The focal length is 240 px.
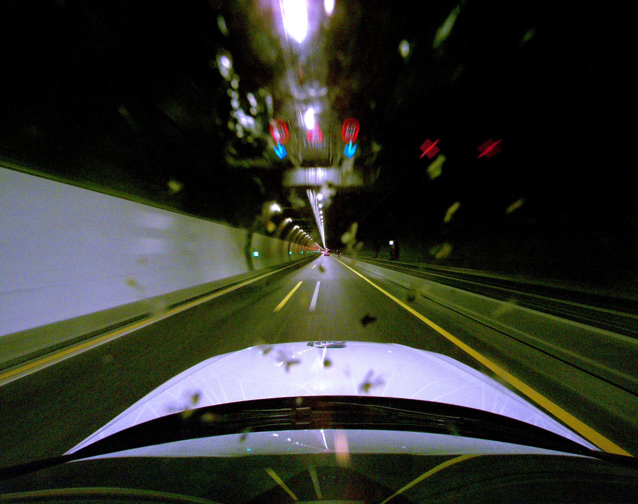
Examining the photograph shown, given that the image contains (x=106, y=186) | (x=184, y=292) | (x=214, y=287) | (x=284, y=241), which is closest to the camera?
(x=106, y=186)

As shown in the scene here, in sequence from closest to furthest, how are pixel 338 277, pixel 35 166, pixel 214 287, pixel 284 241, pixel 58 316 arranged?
pixel 35 166
pixel 58 316
pixel 214 287
pixel 338 277
pixel 284 241

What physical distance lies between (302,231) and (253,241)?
23.0m

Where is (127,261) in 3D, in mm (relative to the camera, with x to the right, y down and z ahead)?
(-5891, 334, 7168)

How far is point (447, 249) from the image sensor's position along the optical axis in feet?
69.8

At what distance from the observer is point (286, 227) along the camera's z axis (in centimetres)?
2985

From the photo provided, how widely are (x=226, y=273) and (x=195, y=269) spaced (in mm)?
3152

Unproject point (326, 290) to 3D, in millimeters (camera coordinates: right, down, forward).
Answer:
(138, 1544, 9339)

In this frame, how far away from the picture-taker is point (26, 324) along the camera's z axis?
4.56 metres

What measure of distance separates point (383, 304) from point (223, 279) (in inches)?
361

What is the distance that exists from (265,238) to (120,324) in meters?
18.4

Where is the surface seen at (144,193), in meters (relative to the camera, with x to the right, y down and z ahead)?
(-5.58, -1.77, 7.46)

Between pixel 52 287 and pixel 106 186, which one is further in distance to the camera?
pixel 106 186

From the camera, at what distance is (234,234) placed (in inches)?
611

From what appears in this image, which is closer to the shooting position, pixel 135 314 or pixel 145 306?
pixel 135 314

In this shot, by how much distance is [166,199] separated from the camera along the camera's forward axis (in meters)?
8.50

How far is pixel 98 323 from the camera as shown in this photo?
197 inches

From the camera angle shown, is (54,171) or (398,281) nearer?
(54,171)

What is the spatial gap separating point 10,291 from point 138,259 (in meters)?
3.14

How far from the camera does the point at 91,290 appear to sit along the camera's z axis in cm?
595

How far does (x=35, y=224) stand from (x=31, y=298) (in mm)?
1501

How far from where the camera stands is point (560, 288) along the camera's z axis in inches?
353

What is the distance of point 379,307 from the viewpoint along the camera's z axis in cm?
646
